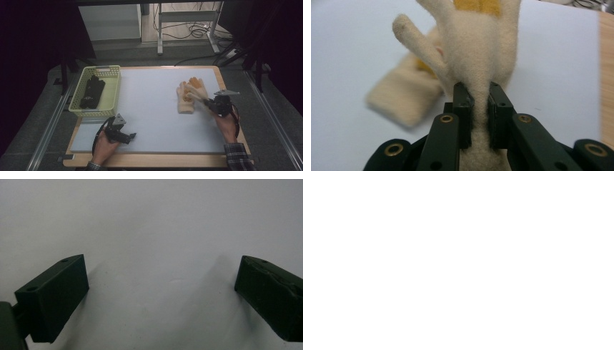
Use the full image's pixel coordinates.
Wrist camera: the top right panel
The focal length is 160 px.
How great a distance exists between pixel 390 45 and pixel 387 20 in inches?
2.91

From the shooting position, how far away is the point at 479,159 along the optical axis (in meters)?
0.08

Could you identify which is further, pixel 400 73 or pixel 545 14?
pixel 545 14

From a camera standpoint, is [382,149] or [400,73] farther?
[400,73]

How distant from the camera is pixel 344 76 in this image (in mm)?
217

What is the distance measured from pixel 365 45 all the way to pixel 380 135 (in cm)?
16.3

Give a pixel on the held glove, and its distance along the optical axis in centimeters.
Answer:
(479, 45), 9.3 centimeters

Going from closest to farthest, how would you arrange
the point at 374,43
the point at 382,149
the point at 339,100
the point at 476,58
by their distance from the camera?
the point at 382,149 → the point at 476,58 → the point at 339,100 → the point at 374,43

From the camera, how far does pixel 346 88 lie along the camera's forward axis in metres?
0.20

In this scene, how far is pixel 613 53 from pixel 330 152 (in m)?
0.39

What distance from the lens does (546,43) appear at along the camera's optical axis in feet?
0.79

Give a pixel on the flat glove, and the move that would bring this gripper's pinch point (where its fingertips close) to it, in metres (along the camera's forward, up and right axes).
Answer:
(404, 99), offset (0.049, -0.008, -0.069)

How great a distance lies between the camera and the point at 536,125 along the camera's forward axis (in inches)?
2.65

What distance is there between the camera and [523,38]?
248 mm

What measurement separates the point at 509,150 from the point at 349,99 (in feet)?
0.67

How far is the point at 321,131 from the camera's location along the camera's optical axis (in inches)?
6.86

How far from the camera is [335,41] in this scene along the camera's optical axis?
260 mm

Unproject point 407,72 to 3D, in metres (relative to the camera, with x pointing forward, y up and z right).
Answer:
(0.185, 0.016, -0.065)

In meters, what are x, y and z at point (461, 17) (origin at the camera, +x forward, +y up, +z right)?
(0.101, 0.044, -0.001)
